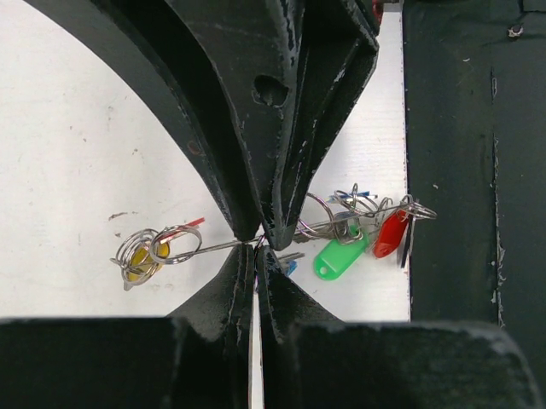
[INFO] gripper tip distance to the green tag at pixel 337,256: 149mm
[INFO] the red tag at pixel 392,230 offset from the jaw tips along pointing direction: 81mm
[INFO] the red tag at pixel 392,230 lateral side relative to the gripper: right
